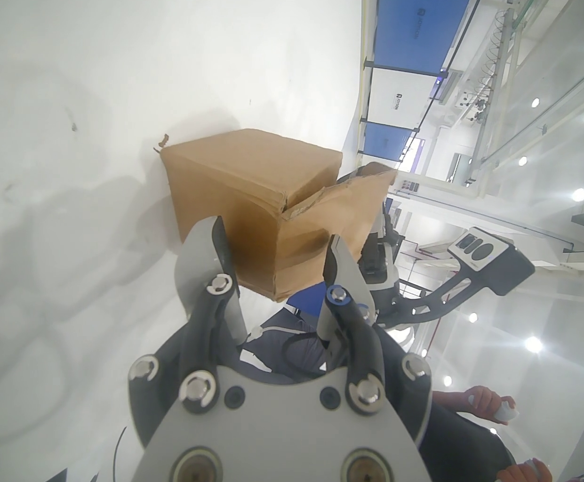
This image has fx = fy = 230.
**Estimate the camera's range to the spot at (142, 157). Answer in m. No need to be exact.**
about 0.11 meters

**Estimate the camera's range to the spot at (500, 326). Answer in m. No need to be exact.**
about 4.58 meters

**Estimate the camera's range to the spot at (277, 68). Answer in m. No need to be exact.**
about 0.20 meters

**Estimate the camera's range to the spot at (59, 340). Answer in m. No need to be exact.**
about 0.10 meters

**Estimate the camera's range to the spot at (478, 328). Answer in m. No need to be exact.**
about 5.01 meters

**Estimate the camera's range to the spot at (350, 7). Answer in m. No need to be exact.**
about 0.32 meters

